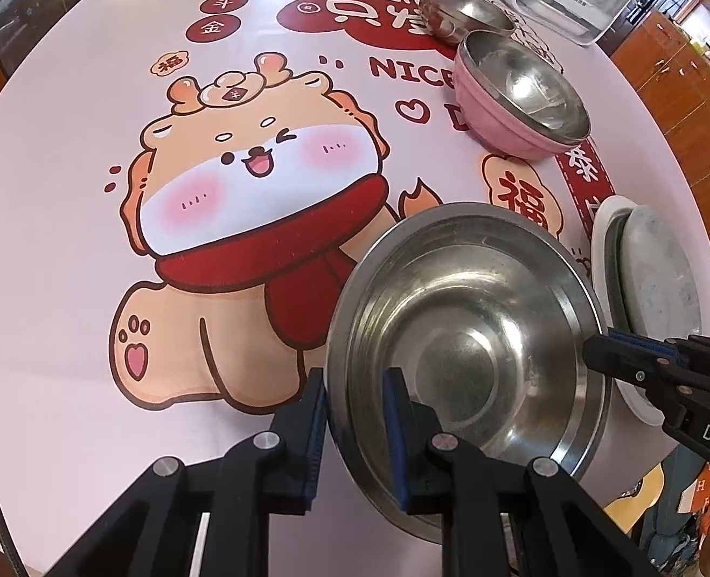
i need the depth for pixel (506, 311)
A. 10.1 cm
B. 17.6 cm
B.
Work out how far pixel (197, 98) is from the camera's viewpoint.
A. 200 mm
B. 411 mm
A.
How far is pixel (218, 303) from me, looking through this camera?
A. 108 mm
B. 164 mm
B.
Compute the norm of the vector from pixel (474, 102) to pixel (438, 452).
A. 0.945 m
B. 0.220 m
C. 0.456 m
B.
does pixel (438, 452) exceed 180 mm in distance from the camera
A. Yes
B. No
B.
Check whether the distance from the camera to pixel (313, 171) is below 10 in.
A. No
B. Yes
B.
